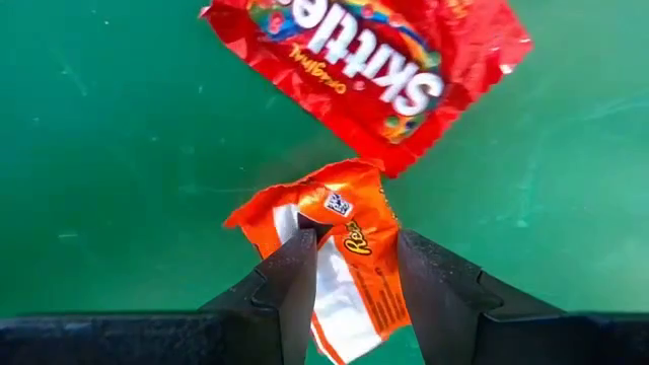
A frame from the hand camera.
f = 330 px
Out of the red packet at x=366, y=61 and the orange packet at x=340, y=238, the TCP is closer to the orange packet.
